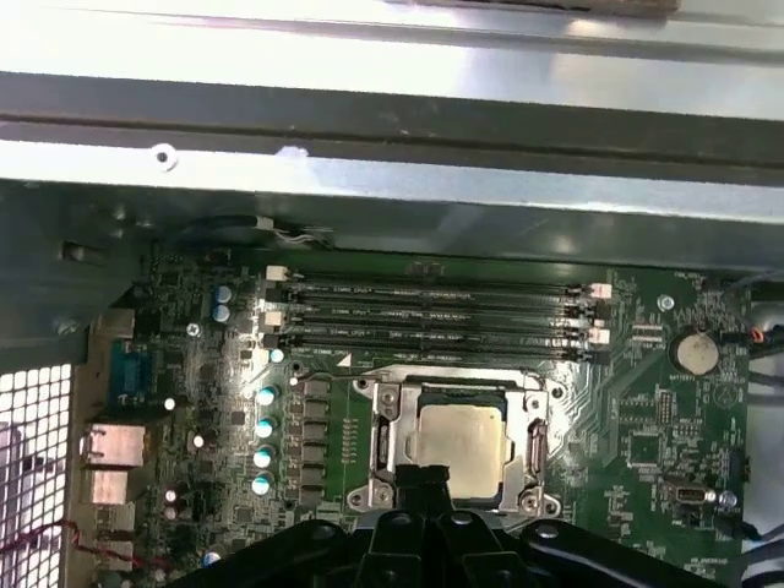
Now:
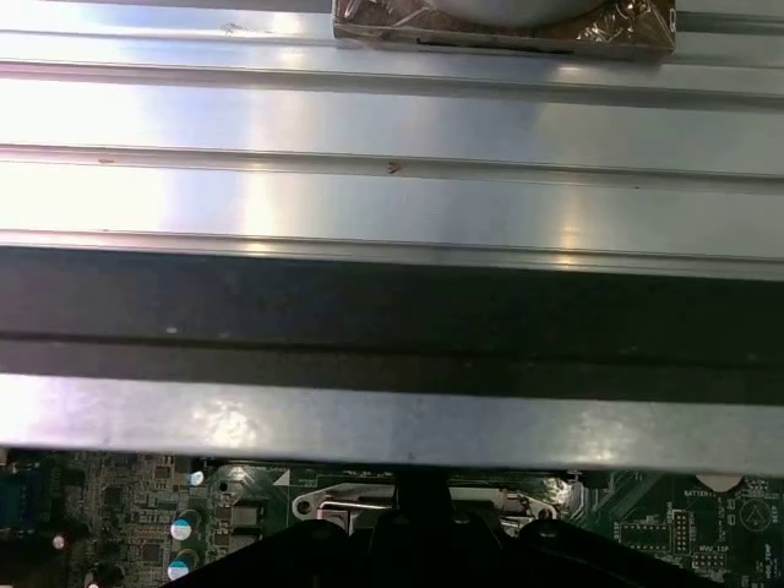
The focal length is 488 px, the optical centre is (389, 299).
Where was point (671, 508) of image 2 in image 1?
[659, 389]
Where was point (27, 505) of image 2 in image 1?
[140, 377]
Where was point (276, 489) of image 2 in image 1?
[339, 369]
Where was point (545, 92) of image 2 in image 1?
[565, 44]
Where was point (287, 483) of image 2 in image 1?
[348, 364]
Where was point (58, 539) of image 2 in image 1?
[169, 402]
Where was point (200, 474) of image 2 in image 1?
[279, 352]
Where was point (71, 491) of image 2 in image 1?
[173, 369]
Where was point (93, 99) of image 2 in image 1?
[173, 45]
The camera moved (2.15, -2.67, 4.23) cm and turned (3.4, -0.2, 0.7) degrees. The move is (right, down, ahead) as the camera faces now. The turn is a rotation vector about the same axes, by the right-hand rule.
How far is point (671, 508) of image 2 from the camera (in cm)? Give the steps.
Same point in image 1: (659, 389)
Lens distortion: small
Without the rotation = (659, 389) rotated by (-3.4, 0.2, -0.7) degrees = (666, 416)
Disparity in y = 416 − 508 = -92 px
Pixels from centre = 416 − 299 = 117 px
Depth = (focal length × move down − pixels from centre × move ahead) ÷ disparity = (488 × (-2.67) − 117 × 4.23) ÷ (-92) = (-1302.96 − 494.91) ÷ (-92) = -1797.87 ÷ (-92) = 19.5 cm
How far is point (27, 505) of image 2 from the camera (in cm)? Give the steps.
Same point in image 1: (140, 377)
Lens distortion: small
Without the rotation = (140, 377) rotated by (-3.4, 0.2, -0.7) degrees = (140, 410)
Disparity in x = 140 − 27 = 113 px
Pixels from centre = 140 − 389 = -249 px
Depth = (focal length × move right − pixels from centre × move ahead) ÷ disparity = (488 × 2.15 − (-249) × 4.23) ÷ 113 = (1049.2 − (-1053.27)) ÷ 113 = 2102.47 ÷ 113 = 18.6 cm
